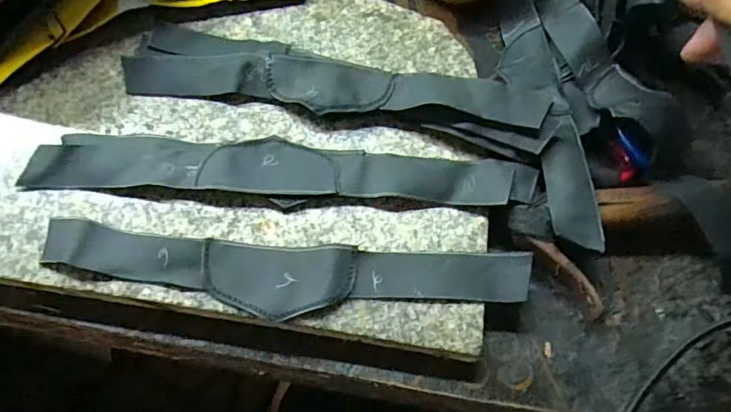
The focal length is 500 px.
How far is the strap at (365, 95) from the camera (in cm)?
34.7
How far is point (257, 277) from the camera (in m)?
0.29
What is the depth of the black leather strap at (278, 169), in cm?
32.3
